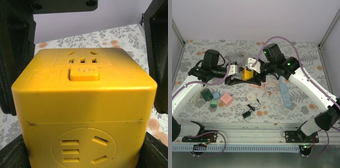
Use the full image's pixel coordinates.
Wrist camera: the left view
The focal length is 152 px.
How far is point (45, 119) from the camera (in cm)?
6.4
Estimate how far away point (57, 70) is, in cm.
7.2
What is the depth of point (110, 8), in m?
0.663
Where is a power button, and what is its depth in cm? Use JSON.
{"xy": [85, 73], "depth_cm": 6.4}
